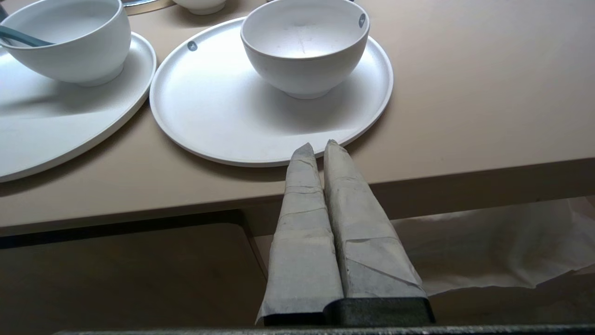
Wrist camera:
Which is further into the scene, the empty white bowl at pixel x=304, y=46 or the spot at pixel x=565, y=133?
The empty white bowl at pixel x=304, y=46 sits farther back.
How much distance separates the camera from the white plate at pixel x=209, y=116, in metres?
Its depth is about 0.271 metres.
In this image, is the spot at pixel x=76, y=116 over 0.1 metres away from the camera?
Yes
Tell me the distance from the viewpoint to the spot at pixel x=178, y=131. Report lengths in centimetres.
The depth is 25.7 centimetres.
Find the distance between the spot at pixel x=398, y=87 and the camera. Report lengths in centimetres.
Around 26.7 centimetres.
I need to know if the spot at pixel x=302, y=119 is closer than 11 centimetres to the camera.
No
